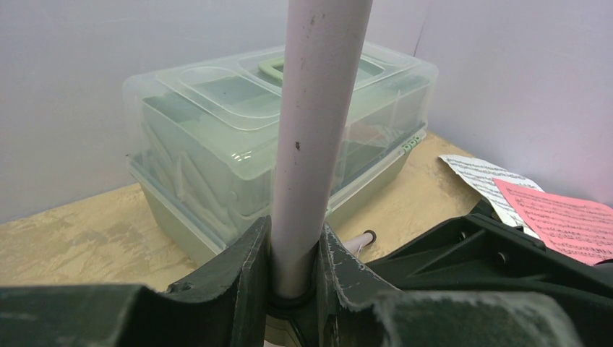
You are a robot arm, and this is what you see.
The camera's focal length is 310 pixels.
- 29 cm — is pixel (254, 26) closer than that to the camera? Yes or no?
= no
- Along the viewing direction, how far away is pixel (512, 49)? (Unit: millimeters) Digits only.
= 627
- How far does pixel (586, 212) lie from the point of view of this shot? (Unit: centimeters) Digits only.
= 55.5
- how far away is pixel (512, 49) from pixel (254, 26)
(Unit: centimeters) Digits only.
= 51.8
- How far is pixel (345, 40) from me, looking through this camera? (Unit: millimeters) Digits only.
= 72
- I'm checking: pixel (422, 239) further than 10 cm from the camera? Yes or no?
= yes
